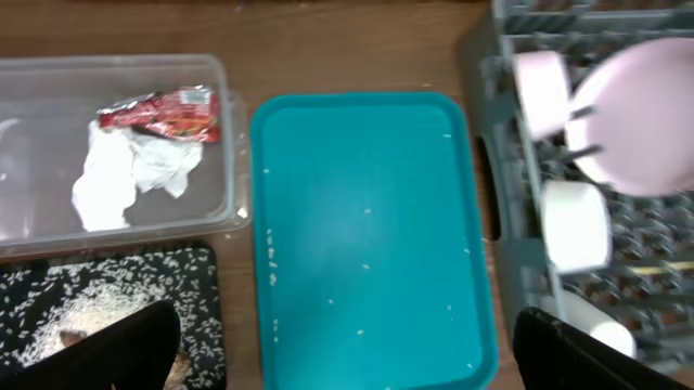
Seen from the camera, the white tissue @ column 124, row 178 lies at a depth of 414 millimetres.
Seen from the camera, the red wrapper @ column 163, row 112 lies at a depth of 429 millimetres.
Seen from the camera, the surface at column 142, row 241 lies at a depth of 425 millimetres.
Seen from the camera, the surface at column 178, row 297 lies at a depth of 431 millimetres.
